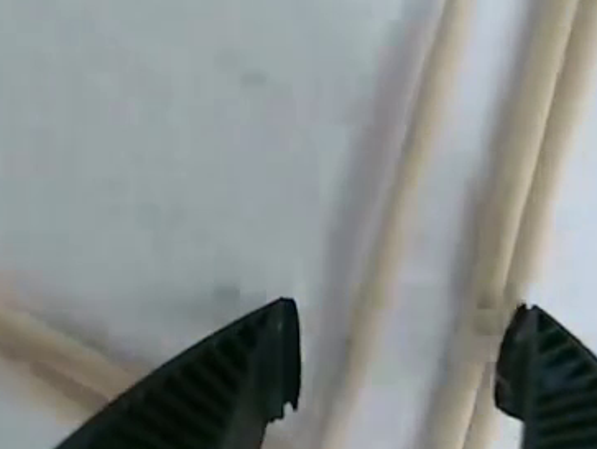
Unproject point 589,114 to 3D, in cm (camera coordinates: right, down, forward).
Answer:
(5.9, -2.2, 14.7)

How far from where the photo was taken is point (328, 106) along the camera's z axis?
14.4cm

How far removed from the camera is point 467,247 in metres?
0.150

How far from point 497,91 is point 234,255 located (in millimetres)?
62

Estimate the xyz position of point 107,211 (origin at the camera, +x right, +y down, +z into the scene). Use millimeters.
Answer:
(-36, -3, 143)

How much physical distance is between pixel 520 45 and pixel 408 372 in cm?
7.0

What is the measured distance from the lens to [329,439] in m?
0.153

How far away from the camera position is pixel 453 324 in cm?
15.2

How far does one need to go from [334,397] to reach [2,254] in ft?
0.230

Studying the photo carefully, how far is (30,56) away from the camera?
0.138m

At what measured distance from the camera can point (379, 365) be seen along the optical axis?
152 mm

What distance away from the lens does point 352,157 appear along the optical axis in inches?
5.72

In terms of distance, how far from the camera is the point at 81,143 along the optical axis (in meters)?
0.141

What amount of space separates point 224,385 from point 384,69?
6.9 cm

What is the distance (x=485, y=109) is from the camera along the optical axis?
0.478ft

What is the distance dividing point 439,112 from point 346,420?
0.214 feet

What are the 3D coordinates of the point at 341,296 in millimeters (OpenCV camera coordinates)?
(9, 15, 149)

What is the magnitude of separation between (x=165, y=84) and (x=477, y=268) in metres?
0.072
